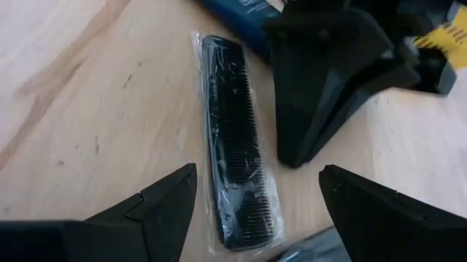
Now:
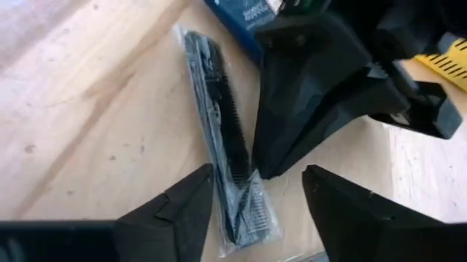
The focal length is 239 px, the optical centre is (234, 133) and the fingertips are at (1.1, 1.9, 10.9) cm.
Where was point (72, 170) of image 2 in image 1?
[8, 182]
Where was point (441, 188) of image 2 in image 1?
[420, 160]
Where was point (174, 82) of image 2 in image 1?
[131, 71]
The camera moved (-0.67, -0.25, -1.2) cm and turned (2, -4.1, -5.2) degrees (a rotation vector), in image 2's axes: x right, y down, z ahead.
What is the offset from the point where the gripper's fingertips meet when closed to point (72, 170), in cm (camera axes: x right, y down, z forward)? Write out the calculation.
Same point in image 1: (8, 182)
Lens distortion: small
With the camera's turn undone = (8, 182) rotated by (-2, 4.1, 5.2) degrees = (34, 169)
Shift in x = 34 - 72 = -38 px
Pixels from centre = 34 - 234 = -200 px
Depth = (focal length · move right - pixels from centre · move ahead) / shift = (239 · (-0.67) - (-200) · (-1.2)) / (-38) = (-160.13 - 240) / (-38) = -400.13 / (-38) = 10.5 cm
Right of the camera = (x - centre x) · depth / focal length = (72 - 234) · 10.5 / 239 = -7.1 cm
Down from the camera = (y - centre y) · depth / focal length = (170 - 133) · 10.5 / 239 = 1.6 cm
From the fingertips = (right, down, depth) - fingertips = (-7.1, 1.6, 10.5) - (1.1, 1.9, 10.9) = (-8.2, -0.3, -0.4) cm
Would the fingertips close on that exact spot? no
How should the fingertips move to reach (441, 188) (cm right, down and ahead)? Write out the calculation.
Same point in image 1: (420, 160)
Lens distortion: small
With the camera's turn undone = (420, 160) rotated by (-2, 4.1, 5.2) degrees = (446, 189)
Shift in x = 446 - 441 = 5 px, too small to triangulate
Depth ≈ 19.7 cm
Right of the camera ≈ 17.3 cm
Down from the camera ≈ 4.7 cm
From the fingertips = (right, down, depth) - fingertips = (17.3, 4.7, 19.7) - (1.1, 1.9, 10.9) = (16.2, 2.8, 8.8) cm
Would the fingertips close on that exact spot? no
